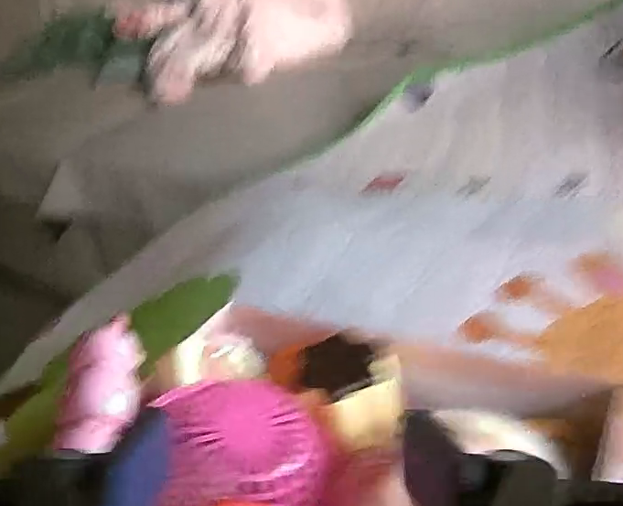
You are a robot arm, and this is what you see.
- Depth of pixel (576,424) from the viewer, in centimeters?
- 25.3 cm from the camera.
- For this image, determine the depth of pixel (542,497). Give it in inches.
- About 3.2 in from the camera.
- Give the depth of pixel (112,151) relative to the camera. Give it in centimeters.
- Depth: 111.1 cm.
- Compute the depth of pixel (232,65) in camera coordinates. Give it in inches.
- Somewhere near 49.4 in.
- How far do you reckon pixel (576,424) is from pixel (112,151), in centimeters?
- Roughly 99.4 cm in a straight line.
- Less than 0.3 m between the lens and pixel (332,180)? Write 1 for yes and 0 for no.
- 0
